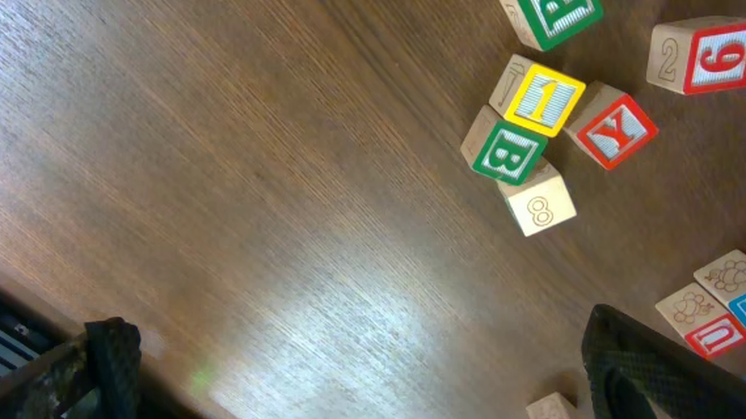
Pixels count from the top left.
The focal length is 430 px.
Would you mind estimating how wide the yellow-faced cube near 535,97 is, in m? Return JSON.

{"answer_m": 0.038}

